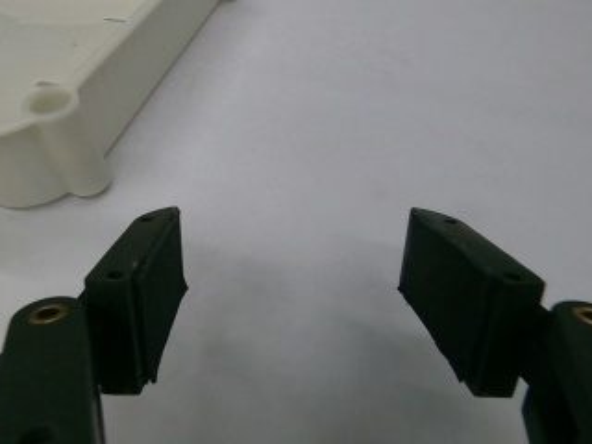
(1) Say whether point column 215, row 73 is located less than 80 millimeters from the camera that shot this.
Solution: No.
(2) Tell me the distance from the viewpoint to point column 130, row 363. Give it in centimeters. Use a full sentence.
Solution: Seen from the camera, point column 130, row 363 lies at a depth of 6.7 centimeters.
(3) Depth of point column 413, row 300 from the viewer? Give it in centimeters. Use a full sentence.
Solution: The z-distance from the camera to point column 413, row 300 is 9.6 centimeters.
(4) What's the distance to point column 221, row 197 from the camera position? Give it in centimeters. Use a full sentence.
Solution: Measured from the camera, point column 221, row 197 is 14.5 centimeters away.
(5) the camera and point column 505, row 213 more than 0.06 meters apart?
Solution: Yes.
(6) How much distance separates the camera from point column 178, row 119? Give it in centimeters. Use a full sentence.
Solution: The camera sees point column 178, row 119 at a depth of 16.9 centimeters.
